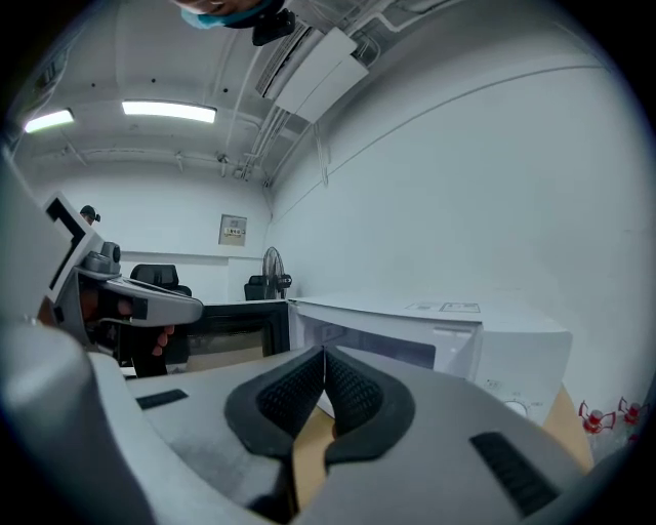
Input: Tell me the distance from the camera to the point at [288, 292]. Use cm.
Output: 201 centimetres
Input: Estimate the depth separation of the point at [192, 235] relative to the point at [469, 263]. Use cm.
Output: 138 centimetres
Input: How much distance separates the camera from the point at [291, 288], in cm?
Output: 195 centimetres
Input: Of the point at [262, 307] and the point at [472, 276], which is a longer way from the camera?
Output: the point at [472, 276]
Input: the point at [217, 213] further than 400 centimetres from cam
Return a boolean.
Output: false
